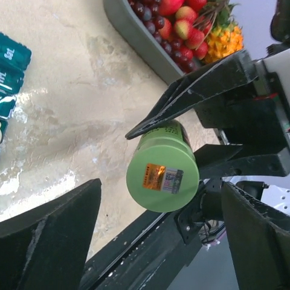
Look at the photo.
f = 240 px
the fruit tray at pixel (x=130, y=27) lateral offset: Left 6 centimeters
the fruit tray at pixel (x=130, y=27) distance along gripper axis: 30 centimeters
